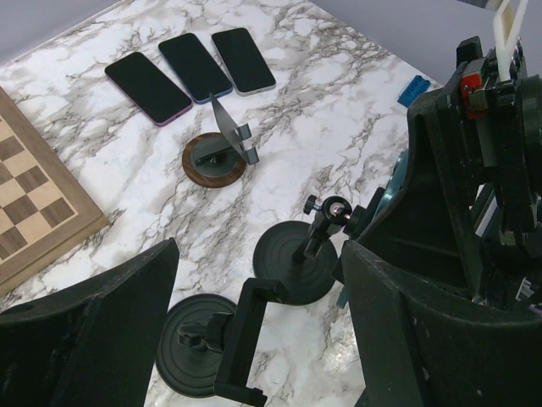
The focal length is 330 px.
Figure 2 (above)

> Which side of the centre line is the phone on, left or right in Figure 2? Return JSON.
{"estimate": "left"}
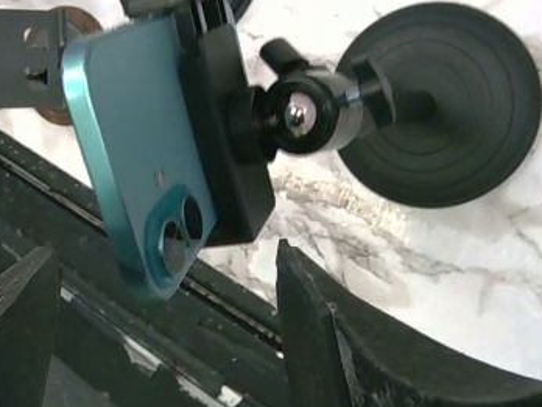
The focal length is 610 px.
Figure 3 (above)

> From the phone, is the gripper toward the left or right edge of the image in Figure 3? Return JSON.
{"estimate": "right"}
